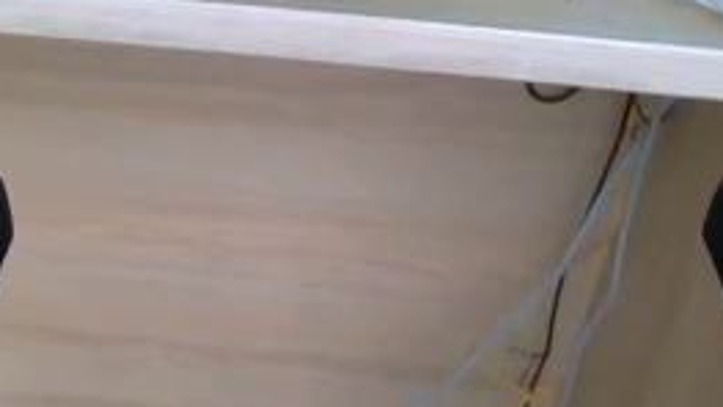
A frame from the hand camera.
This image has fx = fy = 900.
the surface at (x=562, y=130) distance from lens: 36.0 inches
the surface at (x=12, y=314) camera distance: 41.1 inches
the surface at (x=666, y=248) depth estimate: 32.7 inches
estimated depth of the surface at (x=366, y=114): 35.8 inches
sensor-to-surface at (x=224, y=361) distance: 42.6 inches
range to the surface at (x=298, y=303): 40.7 inches
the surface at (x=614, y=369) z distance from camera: 36.6 inches
